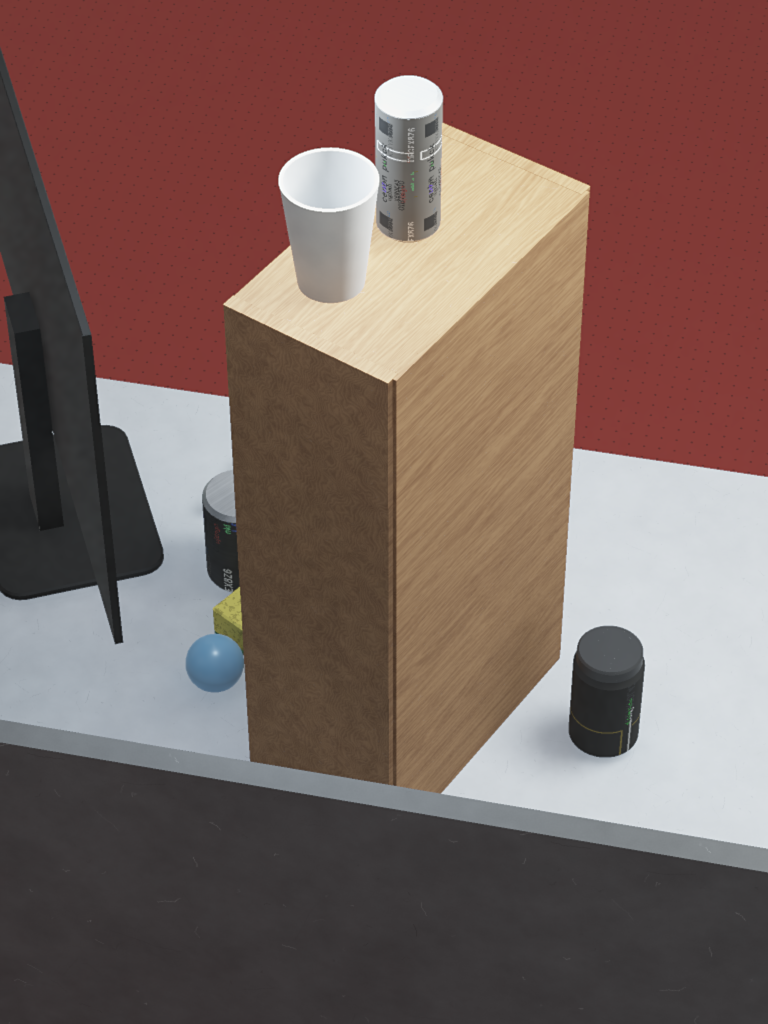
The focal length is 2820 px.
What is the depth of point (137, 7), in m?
4.994
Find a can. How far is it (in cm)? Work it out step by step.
Location: (408, 158)
Endpoints: (409, 76), (409, 242)
Apparent span = 242 - 76 = 166 px
True span ≈ 13.9 cm
Distance from the camera = focal length · true span / apparent span = 2820 · 13.9 / 166 = 236.1 cm
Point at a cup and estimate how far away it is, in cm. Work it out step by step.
Location: (329, 221)
Endpoints: (329, 148), (329, 302)
Apparent span = 302 - 148 = 154 px
True span ≈ 12.2 cm
Distance from the camera = focal length · true span / apparent span = 2820 · 12.2 / 154 = 223.4 cm
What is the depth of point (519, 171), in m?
2.363
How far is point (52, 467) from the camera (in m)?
2.813
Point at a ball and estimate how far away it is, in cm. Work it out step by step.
Location: (214, 663)
Endpoints: (214, 634), (214, 692)
Apparent span = 692 - 634 = 58 px
True span ≈ 5.6 cm
Distance from the camera = focal length · true span / apparent span = 2820 · 5.6 / 58 = 272.3 cm
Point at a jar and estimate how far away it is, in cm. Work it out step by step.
Location: (606, 691)
Endpoints: (571, 688), (642, 694)
Apparent span = √((642 - 571)² + (694 - 688)²) = 71 px
True span ≈ 6.6 cm
Distance from the camera = focal length · true span / apparent span = 2820 · 6.6 / 71 = 262.1 cm
